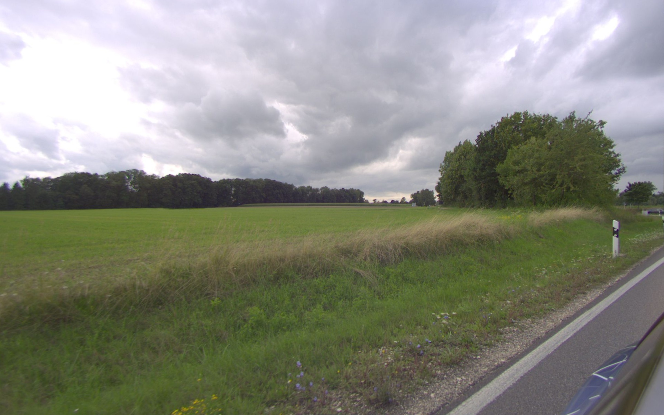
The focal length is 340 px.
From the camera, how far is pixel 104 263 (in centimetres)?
746

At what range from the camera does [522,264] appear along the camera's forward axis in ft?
29.6

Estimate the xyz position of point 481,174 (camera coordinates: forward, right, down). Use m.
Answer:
(39.44, 17.69, -3.16)

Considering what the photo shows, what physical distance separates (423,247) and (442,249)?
0.76 m

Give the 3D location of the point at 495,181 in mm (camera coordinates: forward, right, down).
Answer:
(40964, 19983, -2516)

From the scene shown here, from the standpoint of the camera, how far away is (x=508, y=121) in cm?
3852

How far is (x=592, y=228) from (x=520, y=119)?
2514 cm

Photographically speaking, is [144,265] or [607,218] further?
[607,218]

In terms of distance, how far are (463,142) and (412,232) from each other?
62.0 meters

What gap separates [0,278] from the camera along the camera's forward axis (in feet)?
19.3

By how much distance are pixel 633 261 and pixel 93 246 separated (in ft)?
49.2

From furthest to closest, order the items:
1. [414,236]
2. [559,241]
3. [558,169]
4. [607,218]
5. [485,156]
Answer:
[485,156] → [558,169] → [607,218] → [559,241] → [414,236]

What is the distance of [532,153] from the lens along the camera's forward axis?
3162 cm

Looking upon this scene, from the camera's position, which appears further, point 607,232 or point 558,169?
point 558,169

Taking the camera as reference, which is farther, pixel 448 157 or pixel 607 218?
pixel 448 157

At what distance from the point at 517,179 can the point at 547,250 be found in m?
21.7

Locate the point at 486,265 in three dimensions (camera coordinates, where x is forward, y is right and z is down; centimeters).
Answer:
(866, 402, 151)

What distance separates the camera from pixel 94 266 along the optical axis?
23.4ft

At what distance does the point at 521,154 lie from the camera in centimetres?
3175

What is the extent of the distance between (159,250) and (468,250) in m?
8.64

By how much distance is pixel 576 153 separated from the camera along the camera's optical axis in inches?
1069

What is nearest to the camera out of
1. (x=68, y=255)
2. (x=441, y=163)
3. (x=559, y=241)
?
(x=68, y=255)

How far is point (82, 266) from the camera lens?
725 cm
